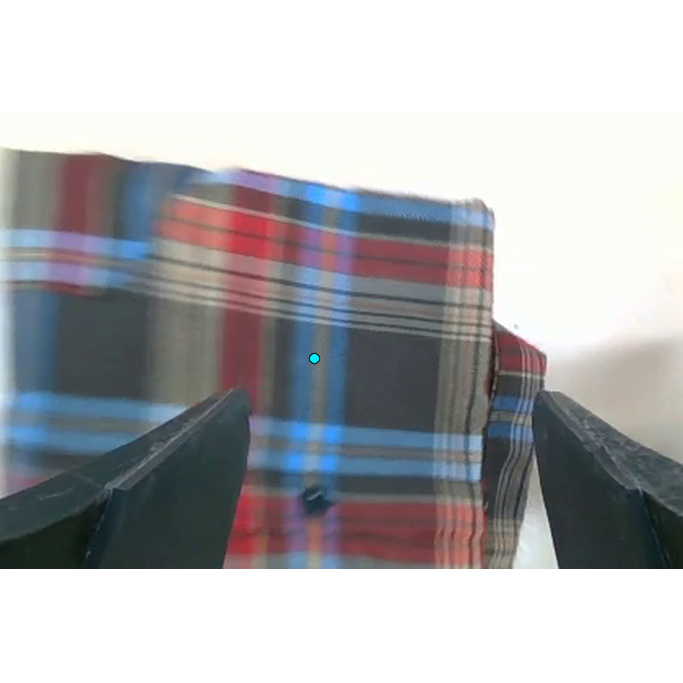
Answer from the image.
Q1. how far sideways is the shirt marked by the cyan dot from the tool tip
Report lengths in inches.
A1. 1.5 inches to the left.

